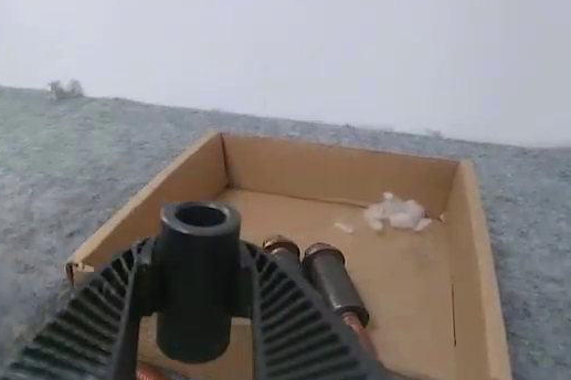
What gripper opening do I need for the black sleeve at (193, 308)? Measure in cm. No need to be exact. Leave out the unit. 2
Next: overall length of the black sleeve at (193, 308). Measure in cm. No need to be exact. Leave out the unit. 4
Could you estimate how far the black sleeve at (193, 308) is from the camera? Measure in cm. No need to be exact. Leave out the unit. 11
